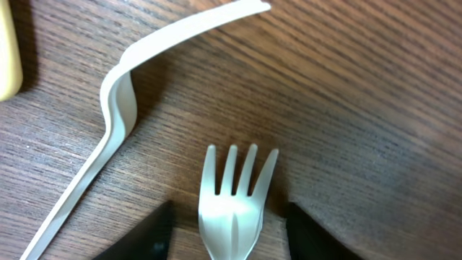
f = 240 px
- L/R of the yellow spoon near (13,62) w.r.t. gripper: left
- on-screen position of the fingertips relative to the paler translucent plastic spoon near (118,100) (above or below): below
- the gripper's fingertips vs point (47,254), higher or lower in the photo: higher
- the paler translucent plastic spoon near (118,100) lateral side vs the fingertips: left
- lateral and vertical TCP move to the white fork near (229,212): 0.0 centimetres to the right, 0.2 centimetres up
